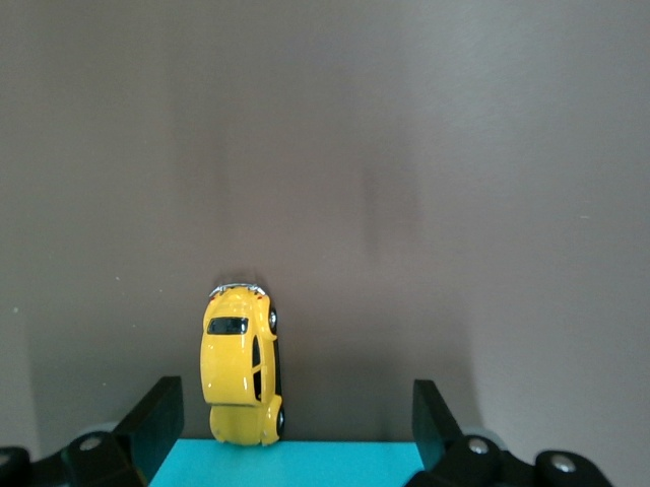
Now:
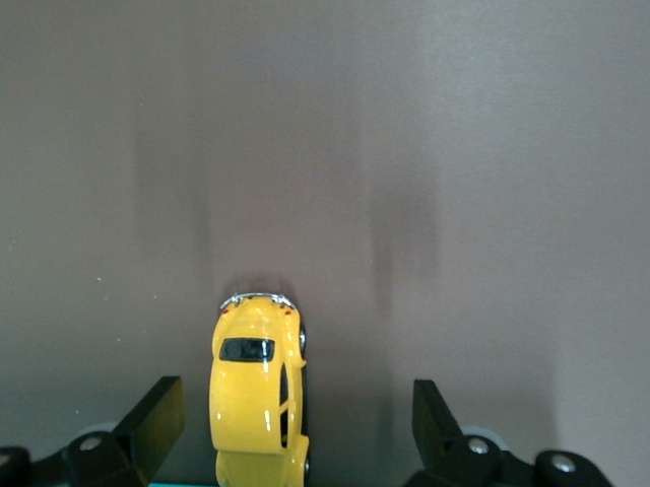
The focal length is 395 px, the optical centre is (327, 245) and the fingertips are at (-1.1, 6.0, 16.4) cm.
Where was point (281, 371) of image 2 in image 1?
[253, 341]
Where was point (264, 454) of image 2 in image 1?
[243, 405]
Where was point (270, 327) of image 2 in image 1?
[246, 308]
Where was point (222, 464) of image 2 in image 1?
[213, 416]
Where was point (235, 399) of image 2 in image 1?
[219, 363]
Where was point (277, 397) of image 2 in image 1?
[250, 360]
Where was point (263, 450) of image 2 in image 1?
[242, 401]
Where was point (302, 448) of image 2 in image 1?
[275, 405]
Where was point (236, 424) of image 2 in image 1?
[220, 382]
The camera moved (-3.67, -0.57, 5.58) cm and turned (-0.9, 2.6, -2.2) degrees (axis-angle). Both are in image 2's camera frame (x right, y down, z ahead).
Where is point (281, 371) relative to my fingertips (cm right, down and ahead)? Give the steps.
Same point in image 1: (253, 341)
Lens distortion: small
Without the rotation = (253, 341) rotated by (0.9, -2.6, 2.2) degrees = (231, 332)
Parallax in x = 231 - 281 = -50 px
Pixels from centre = 231 - 327 = -96 px
Depth = (focal length * move right - pixels from centre * move ahead) / parallax = (395 * (-3.67) - (-96) * 5.58) / (-50) = (-1449.65 - (-535.68)) / (-50) = -913.97 / (-50) = 18.3 cm
Right of the camera = (x - centre x) * depth / focal length = (281 - 327) * 18.3 / 395 = -2.1 cm
Down from the camera = (y - centre y) * depth / focal length = (371 - 245) * 18.3 / 395 = 5.8 cm
Offset = (right, down, depth) - fingertips = (-2.1, 5.8, 18.3) - (-1.1, 6.0, 16.4) = (-1.0, -0.2, 1.9) cm
Between the fingers? no
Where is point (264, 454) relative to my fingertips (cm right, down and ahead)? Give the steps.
Same point in image 1: (243, 405)
Lens distortion: small
Without the rotation = (243, 405) rotated by (0.9, -2.6, 2.2) degrees = (219, 396)
Parallax in y = 396 - 454 = -58 px
Pixels from centre = 396 - 245 = 151 px
Depth = (focal length * move down - pixels from centre * move ahead) / parallax = (395 * (-0.57) - 151 * 5.58) / (-58) = (-225.15 - 842.58) / (-58) = -1067.73 / (-58) = 18.4 cm
Right of the camera: about -3.0 cm
Down from the camera: about 9.9 cm
Offset = (right, down, depth) - fingertips = (-3.0, 9.9, 18.4) - (-1.1, 6.0, 16.4) = (-1.9, 3.9, 2.0) cm
Between the fingers? no
